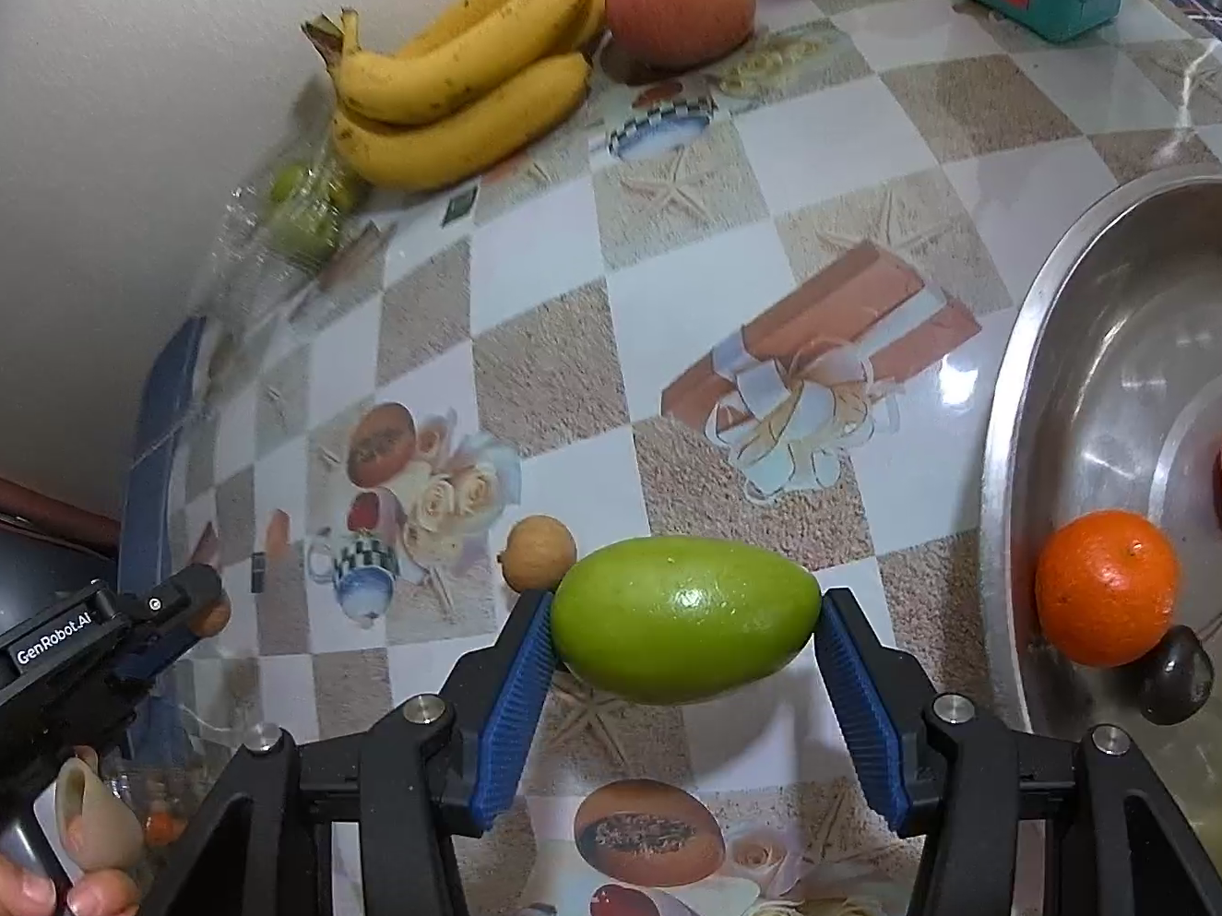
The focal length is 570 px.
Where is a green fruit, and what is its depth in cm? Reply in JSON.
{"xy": [650, 618], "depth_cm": 10.5}
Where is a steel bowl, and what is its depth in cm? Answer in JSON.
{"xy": [1111, 431], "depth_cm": 13.3}
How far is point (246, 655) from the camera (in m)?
0.260
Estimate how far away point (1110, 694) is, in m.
0.116
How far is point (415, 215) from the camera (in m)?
0.285
